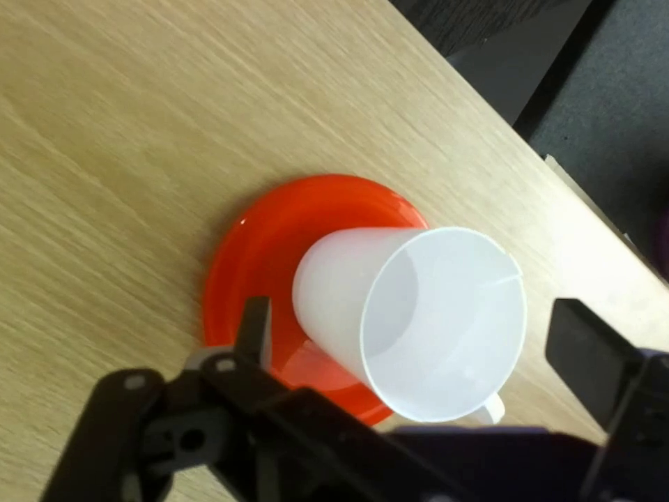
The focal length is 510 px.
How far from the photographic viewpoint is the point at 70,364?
22.0 cm

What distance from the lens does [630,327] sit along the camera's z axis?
354 mm

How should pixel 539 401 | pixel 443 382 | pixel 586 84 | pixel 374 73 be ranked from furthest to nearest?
pixel 586 84
pixel 539 401
pixel 374 73
pixel 443 382

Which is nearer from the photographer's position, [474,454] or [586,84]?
[474,454]

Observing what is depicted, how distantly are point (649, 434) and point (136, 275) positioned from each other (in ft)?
0.658

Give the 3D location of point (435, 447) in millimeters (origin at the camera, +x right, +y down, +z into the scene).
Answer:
(18, 35, 91)

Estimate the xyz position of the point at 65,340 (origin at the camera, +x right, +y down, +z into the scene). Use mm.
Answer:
(-117, 39, 218)

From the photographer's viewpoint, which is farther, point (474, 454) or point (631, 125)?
point (631, 125)

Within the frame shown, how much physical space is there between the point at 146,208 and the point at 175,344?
6.4cm

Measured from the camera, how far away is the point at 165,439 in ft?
0.353

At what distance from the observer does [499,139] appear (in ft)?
0.986

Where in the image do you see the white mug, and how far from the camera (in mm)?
(412,323), 260 mm

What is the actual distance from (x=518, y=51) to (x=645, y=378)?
23.81 inches

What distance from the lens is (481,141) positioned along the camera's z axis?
29.6cm

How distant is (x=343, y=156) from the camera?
0.863 feet

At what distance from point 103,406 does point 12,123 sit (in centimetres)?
16.0

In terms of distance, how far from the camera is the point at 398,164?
27.6 cm

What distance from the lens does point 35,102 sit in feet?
0.679
